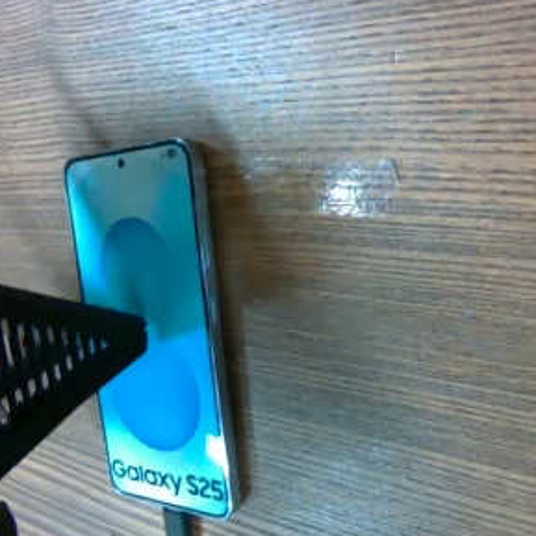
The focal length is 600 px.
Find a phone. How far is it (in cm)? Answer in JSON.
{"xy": [134, 186], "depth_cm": 22.2}
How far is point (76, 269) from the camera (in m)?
0.261
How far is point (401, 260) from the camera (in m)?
0.187
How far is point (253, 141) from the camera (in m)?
0.205
